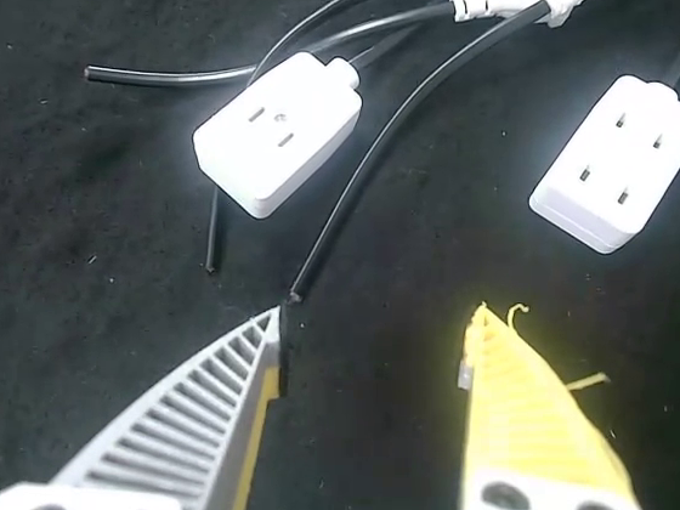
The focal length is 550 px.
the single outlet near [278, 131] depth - 6.4 in
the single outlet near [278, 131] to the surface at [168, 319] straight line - 2.7 in
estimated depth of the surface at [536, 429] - 3.7 in
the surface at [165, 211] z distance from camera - 7.2 in
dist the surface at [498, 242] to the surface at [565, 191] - 1.0 in
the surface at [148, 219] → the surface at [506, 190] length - 4.6 in
